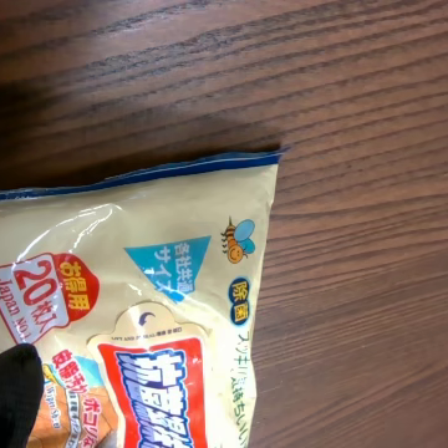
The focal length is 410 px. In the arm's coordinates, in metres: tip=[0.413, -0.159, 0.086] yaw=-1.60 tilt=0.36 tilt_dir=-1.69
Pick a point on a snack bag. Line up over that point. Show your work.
Snack bag: pixel (102, 271)
Where the gripper would land: (183, 239)
Error right in the picture ≈ -0.029 m
Error up in the picture ≈ -0.009 m
Picture right, in the arm's axes = (cos(yaw), sin(yaw)) = (cos(-1.60), sin(-1.60)) = (-0.029, -1.000)
Picture up, in the arm's axes = (-sin(yaw), cos(yaw)) = (1.000, -0.029)
Move = error right × picture right + error up × picture up = -0.029 × (-0.029, -1.000) + (-0.009) × (1.000, -0.029) = (-0.008, 0.029) m
New position = tip + move = (0.413, -0.159) + (-0.008, 0.029) = (0.405, -0.130) m
Distance to move = √((-0.008)² + 0.029²) = 0.030 m
Lined up before moving (within 0.02 m)? 0.030 ≥ 0.02, so no
